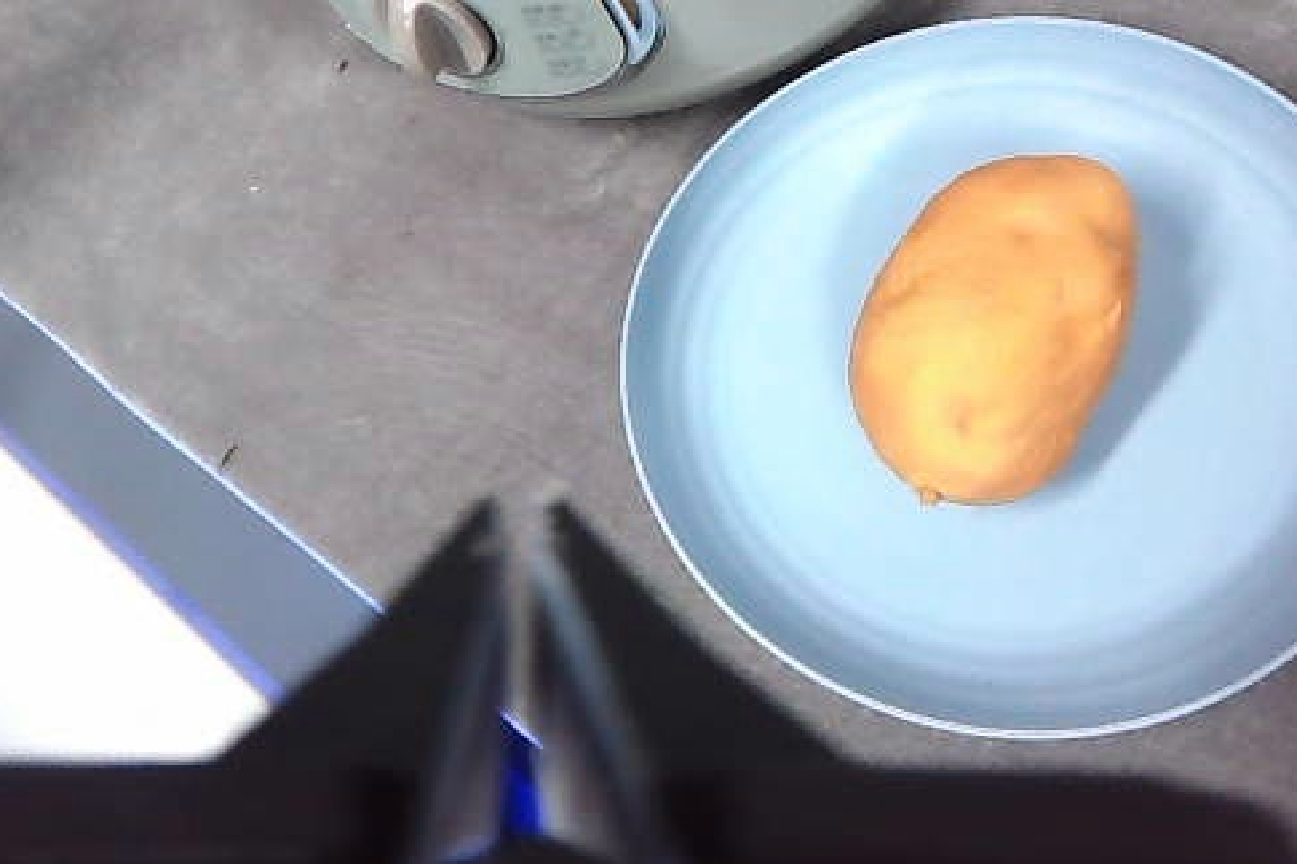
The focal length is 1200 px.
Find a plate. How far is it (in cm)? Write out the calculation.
Position in the image: (768, 464)
Endpoints: (988, 20), (988, 736)
Span in pixels = 736 − 20 = 716 px
True span ≈ 20.0 cm
Distance from the camera = focal length × true span ÷ span in pixels = 1200 × 20.0 ÷ 716 = 33.5 cm
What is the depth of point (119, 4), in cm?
54.0
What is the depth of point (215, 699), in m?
0.39
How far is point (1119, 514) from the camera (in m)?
0.31
